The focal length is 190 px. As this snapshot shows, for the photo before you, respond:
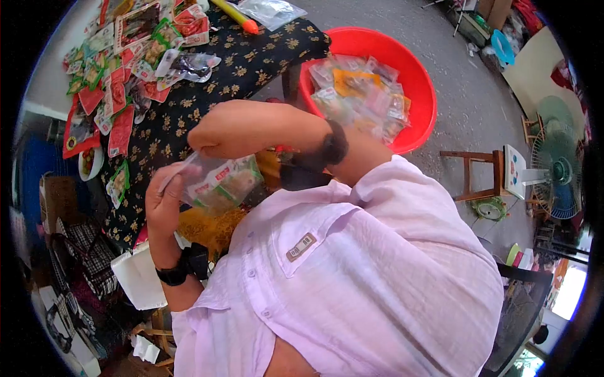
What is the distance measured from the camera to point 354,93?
777 mm

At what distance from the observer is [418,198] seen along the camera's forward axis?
170 millimetres

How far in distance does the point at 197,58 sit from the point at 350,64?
0.738 meters

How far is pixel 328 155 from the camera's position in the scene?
0.728ft

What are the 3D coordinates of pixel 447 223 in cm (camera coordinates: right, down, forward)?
(12.2, 2.9, 12.7)

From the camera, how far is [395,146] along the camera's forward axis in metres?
0.772

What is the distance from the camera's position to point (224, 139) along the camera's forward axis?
17.2cm

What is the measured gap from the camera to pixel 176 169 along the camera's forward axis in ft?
0.620

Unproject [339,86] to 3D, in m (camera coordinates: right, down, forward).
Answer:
(0.162, -0.465, 0.773)

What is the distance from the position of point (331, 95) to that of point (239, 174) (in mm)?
649

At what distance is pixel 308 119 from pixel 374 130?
68.3 centimetres

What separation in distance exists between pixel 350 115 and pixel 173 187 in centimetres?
72.9

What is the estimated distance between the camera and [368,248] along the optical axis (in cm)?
16.1

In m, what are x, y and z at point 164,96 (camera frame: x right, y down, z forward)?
(-0.336, -0.223, 0.334)

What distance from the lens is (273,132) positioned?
6.85 inches

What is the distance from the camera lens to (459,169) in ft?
2.979

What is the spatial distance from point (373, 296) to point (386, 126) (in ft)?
2.734
